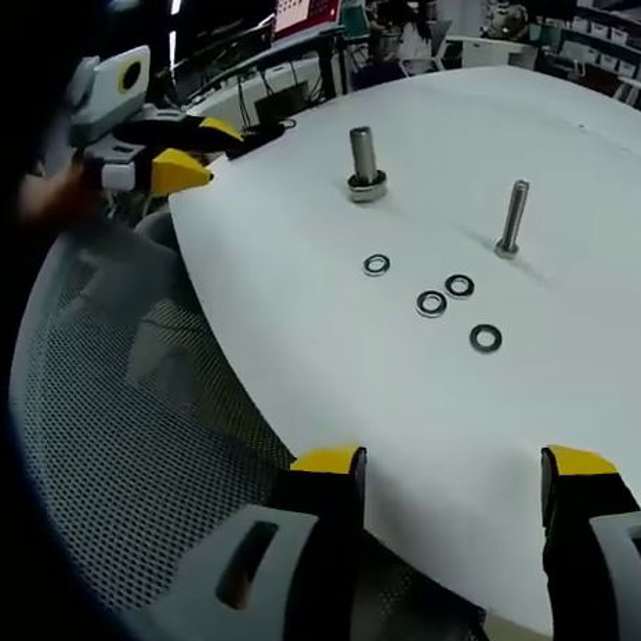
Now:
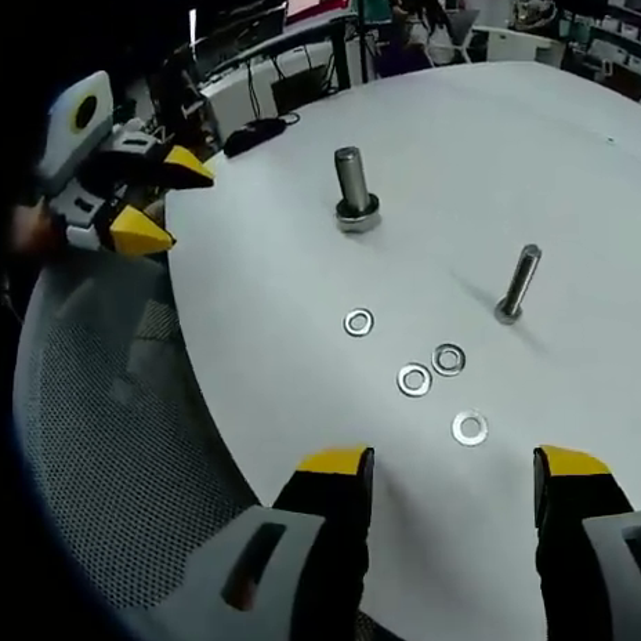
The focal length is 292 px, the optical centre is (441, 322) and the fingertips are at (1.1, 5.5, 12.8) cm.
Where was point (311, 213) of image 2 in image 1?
[322, 190]
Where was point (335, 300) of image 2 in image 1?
[351, 250]
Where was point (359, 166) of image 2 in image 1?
[370, 143]
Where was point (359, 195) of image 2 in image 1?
[369, 168]
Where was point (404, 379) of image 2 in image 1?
[421, 304]
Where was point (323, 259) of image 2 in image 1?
[337, 222]
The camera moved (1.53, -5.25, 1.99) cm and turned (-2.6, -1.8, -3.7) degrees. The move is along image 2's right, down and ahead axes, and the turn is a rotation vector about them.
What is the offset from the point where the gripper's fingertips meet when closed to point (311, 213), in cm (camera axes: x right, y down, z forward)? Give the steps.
Same point in image 1: (322, 190)
Lens distortion: too large to triangulate
Estimated depth ≈ 23.3 cm
Right of the camera ≈ -11.8 cm
Down from the camera ≈ -9.9 cm
From the fingertips = (right, down, depth) − fingertips = (-11.8, -9.9, 23.3) − (1.1, 5.5, 12.8) = (-12.9, -15.4, 10.5) cm
If I closed now, would that point be between the fingertips? no
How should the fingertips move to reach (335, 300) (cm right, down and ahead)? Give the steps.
Same point in image 1: (351, 250)
Lens distortion: small
Without the rotation = (351, 250) rotated by (2.6, 1.8, 3.7) degrees = (365, 231)
Shift in y = 231 − 300 = -69 px
Pixels from centre = 231 − 322 = -91 px
Depth = (focal length × move down − pixels from centre × move ahead) ÷ shift = (292 × (-5.25) − (-91) × 1.99) ÷ (-69) = (-1533 − (-181.09)) ÷ (-69) = -1351.91 ÷ (-69) = 19.6 cm
Right of the camera ≈ -7.5 cm
Down from the camera ≈ -1.6 cm
From the fingertips = (right, down, depth) − fingertips = (-7.5, -1.6, 19.6) − (1.1, 5.5, 12.8) = (-8.6, -7.1, 6.8) cm
If I closed now, would that point be between the fingertips? no
